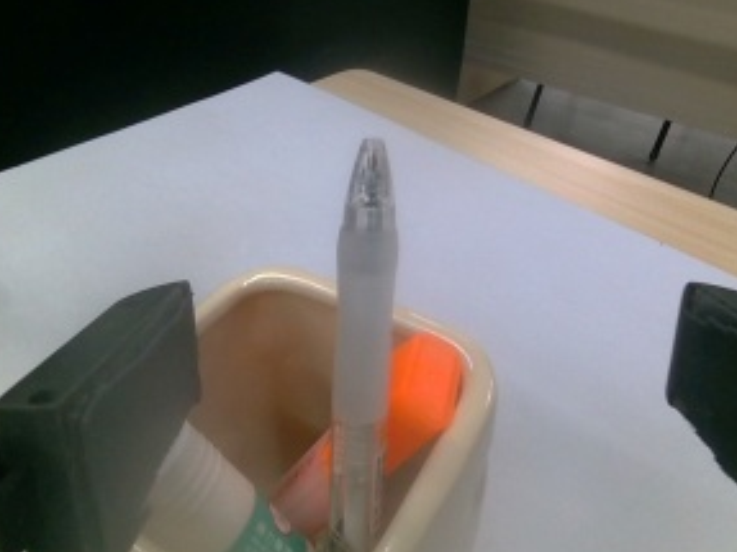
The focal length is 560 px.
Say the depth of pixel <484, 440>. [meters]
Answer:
approximately 0.126 m
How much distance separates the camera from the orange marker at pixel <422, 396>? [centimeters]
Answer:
approximately 12.0 cm
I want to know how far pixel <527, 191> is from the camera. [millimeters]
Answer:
approximately 374 mm
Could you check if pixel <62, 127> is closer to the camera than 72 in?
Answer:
yes
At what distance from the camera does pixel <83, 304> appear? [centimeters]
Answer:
approximately 31.2 cm
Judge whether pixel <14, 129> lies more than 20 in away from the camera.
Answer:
yes
